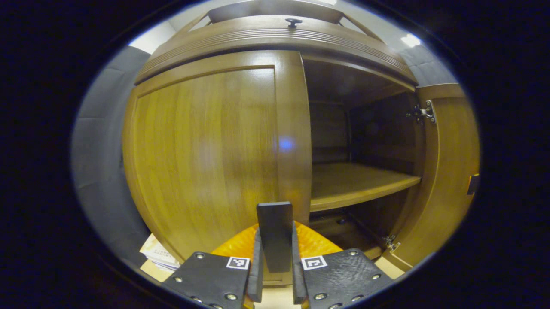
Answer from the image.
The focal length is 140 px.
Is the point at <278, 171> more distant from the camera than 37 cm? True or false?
False.
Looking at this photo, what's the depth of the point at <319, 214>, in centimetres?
That's 60.0 cm.
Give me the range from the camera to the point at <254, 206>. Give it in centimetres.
The point at <254, 206> sits about 15.7 cm away.
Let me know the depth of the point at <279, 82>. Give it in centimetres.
Roughly 14.1 cm.
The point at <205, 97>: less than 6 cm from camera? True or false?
False.
